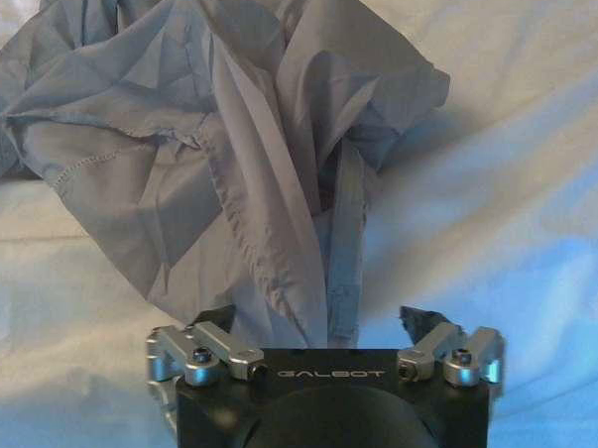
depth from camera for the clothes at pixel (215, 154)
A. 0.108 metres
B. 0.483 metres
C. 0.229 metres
C
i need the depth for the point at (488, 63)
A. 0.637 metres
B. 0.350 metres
B
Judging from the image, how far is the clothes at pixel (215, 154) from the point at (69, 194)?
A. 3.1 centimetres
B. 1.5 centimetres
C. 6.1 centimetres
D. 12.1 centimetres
D
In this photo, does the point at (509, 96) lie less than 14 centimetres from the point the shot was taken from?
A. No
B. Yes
A
